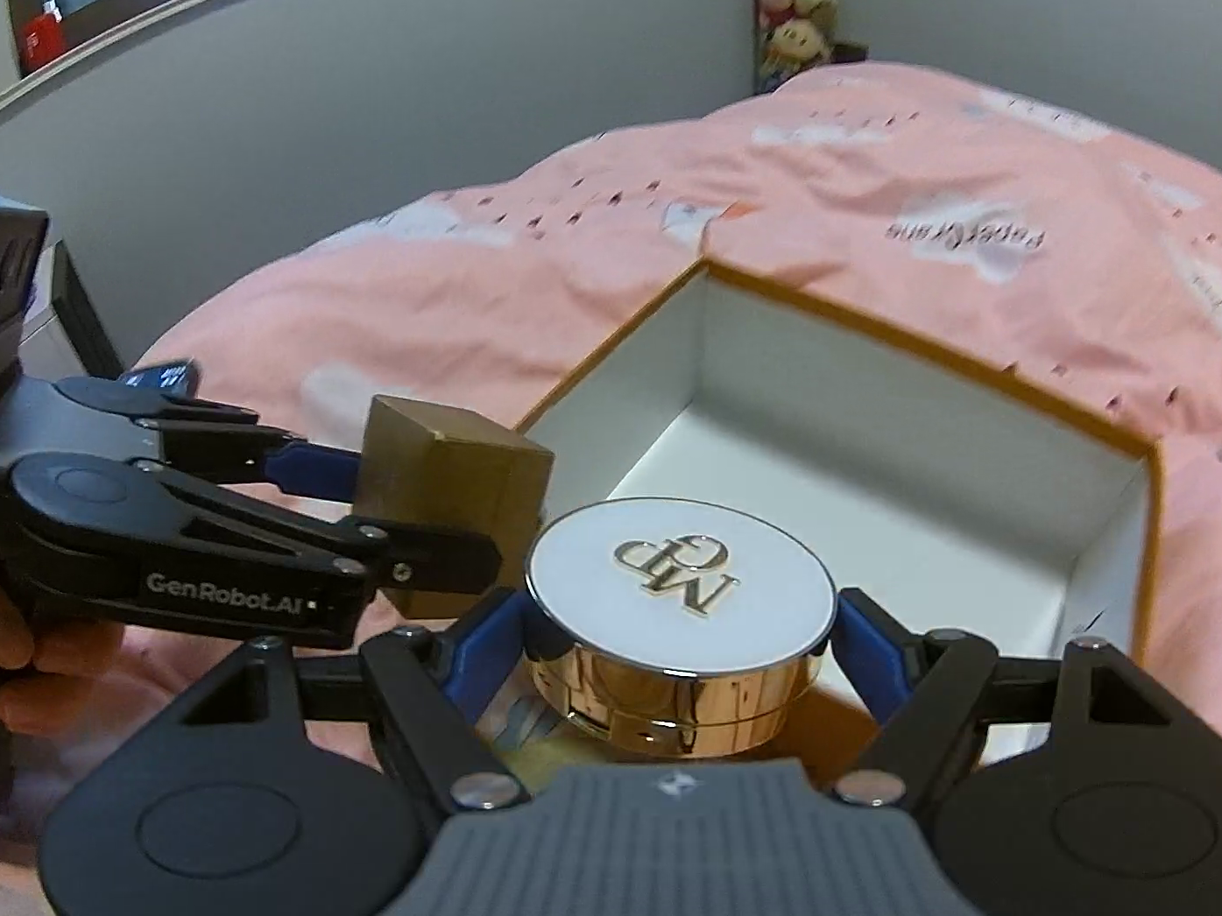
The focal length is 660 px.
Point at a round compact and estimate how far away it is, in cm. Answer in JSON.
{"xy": [682, 639], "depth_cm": 11.6}
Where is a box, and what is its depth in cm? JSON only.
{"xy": [975, 501], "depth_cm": 40.1}
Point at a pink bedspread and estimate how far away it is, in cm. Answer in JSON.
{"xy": [1028, 236], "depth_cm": 56.9}
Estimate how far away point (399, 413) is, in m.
0.186
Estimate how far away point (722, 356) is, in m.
0.441
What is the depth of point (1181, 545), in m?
0.293
